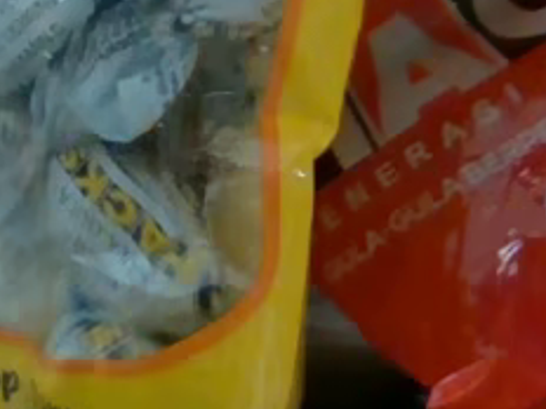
the spot at pixel 208,123 z distance from camera:
84 mm.
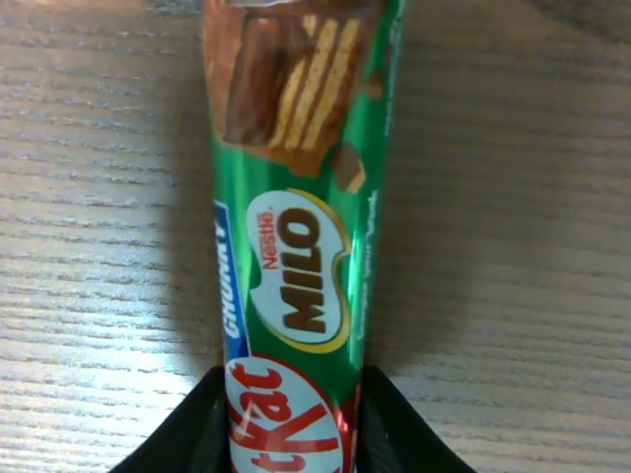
the spot at pixel 82,33 z distance from camera:
72 mm.
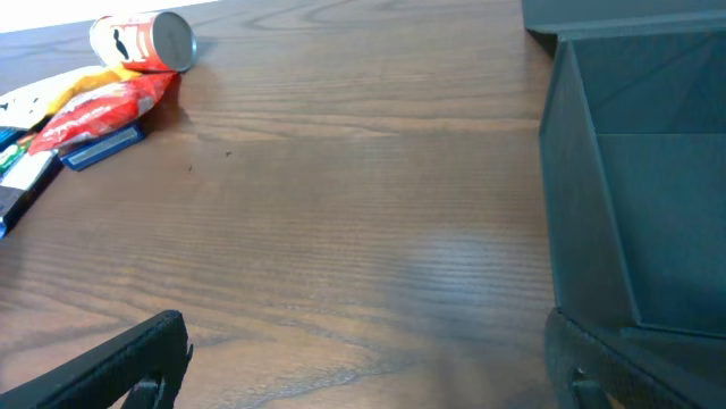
the container at 647,216 z distance from camera:
225 mm.
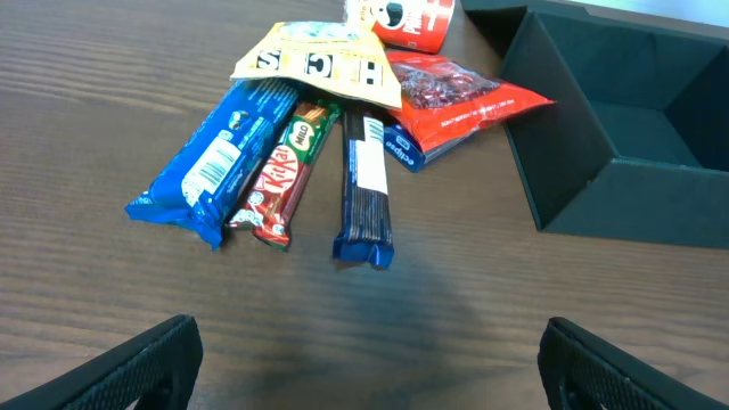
the bars at 367,187 z distance from camera:
244 mm.
